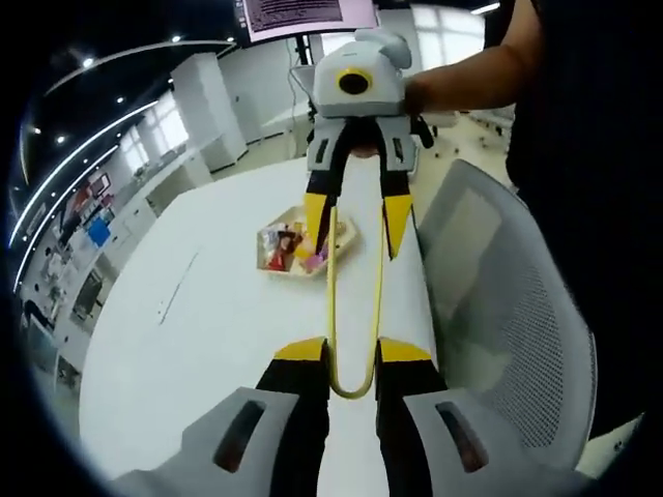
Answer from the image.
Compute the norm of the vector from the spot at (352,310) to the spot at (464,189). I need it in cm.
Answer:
25.8
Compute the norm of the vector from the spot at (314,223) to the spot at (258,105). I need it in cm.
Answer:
502.0
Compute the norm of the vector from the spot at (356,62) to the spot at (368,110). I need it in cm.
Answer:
5.1
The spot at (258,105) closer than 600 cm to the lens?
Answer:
yep
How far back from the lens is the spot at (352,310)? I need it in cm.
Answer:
32.3
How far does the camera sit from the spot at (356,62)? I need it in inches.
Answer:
4.8
